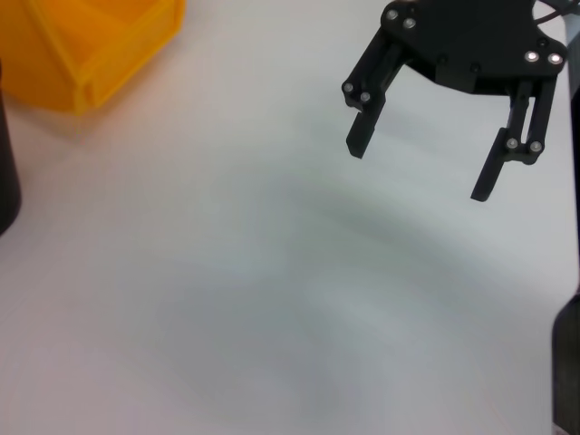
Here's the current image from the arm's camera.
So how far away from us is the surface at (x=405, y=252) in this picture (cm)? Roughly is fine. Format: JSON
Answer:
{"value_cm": 40}
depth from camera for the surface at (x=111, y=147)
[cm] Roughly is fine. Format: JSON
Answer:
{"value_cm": 38}
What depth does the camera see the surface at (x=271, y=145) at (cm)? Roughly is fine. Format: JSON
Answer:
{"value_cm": 42}
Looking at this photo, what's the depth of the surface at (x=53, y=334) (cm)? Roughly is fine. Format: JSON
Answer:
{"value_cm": 30}
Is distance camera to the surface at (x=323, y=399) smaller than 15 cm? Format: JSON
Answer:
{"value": false}
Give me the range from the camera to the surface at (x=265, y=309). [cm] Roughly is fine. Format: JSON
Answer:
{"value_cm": 34}
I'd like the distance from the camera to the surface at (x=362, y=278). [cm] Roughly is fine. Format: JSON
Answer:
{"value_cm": 37}
